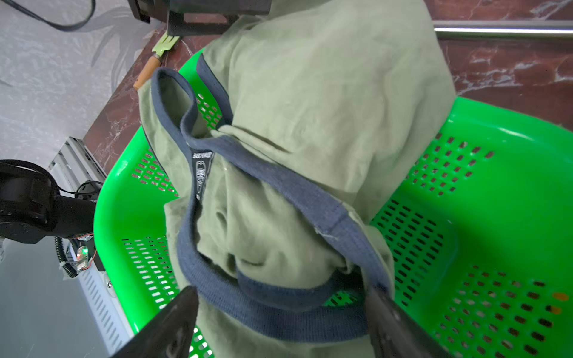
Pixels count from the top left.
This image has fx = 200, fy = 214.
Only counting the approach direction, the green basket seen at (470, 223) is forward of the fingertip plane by seven centimetres.
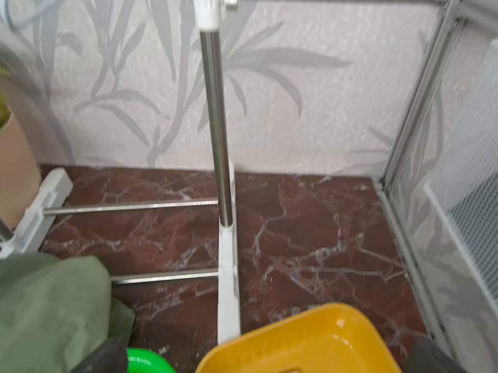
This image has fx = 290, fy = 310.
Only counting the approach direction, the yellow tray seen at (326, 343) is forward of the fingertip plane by twenty-two centimetres.
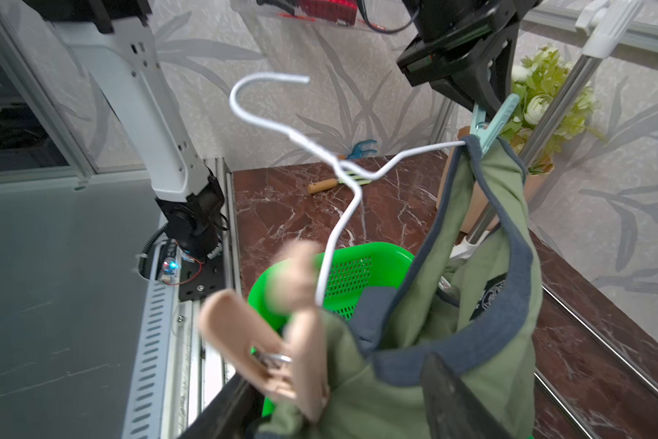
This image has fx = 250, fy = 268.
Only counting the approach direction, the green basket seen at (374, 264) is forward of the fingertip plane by twenty-nine centimetres.
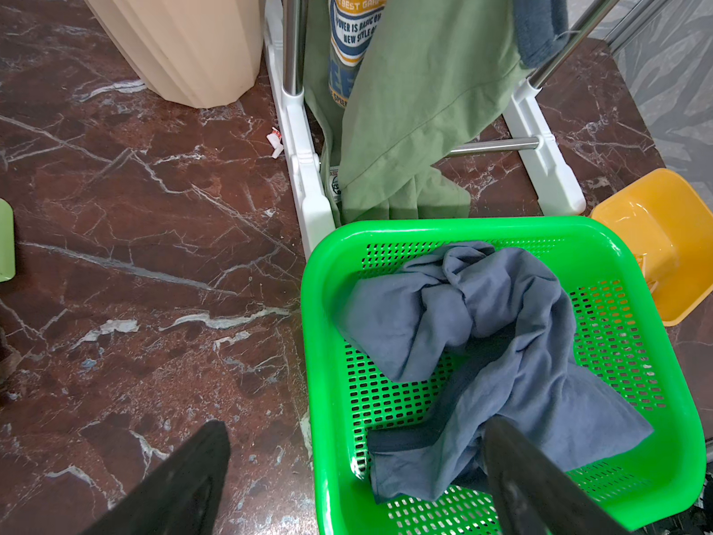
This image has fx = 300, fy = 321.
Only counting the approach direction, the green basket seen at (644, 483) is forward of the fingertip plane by ten centimetres.
